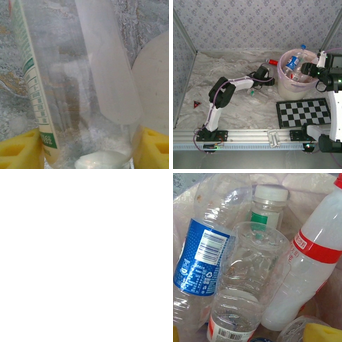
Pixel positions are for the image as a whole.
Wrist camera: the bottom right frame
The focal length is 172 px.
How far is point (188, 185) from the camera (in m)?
0.585
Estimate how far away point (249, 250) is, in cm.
16.0
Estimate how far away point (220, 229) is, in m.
0.179
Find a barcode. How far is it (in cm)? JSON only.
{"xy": [230, 334], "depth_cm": 19.5}
